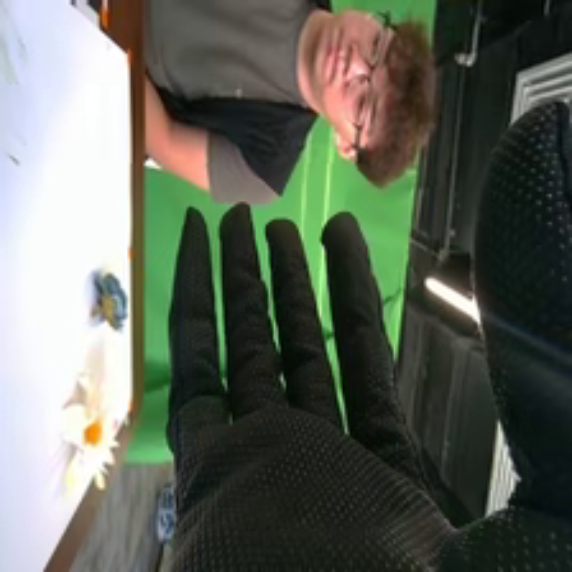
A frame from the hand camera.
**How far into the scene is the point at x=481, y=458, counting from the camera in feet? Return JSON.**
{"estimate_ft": 7.0}

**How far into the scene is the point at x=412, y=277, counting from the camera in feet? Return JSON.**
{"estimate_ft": 9.2}

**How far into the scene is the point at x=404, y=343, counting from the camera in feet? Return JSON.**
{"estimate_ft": 9.4}

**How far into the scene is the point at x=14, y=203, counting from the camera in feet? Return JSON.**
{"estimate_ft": 0.7}

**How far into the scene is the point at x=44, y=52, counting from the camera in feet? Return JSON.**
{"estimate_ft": 0.8}

